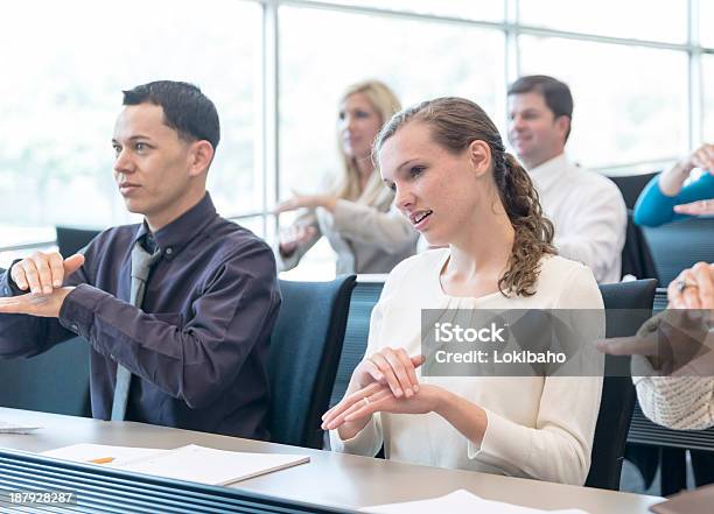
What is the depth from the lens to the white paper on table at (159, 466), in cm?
233.0
